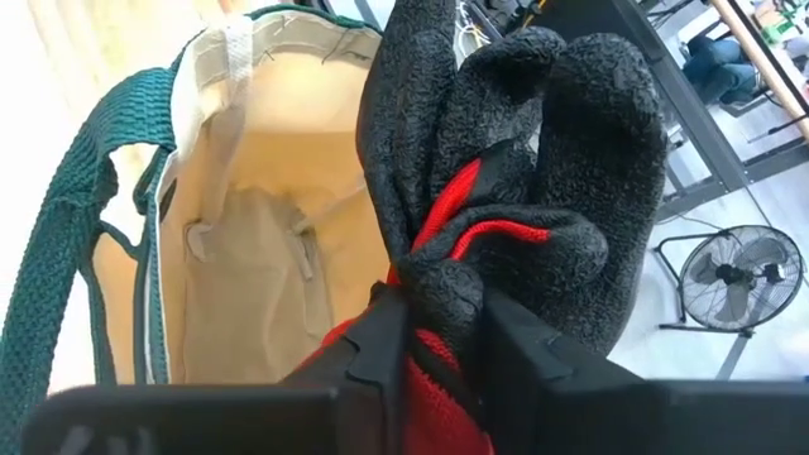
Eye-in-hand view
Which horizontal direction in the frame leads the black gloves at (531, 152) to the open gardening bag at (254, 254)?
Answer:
Left
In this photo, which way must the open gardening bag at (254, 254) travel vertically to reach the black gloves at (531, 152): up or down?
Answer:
Up
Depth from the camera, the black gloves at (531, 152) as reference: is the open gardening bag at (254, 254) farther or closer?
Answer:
Farther
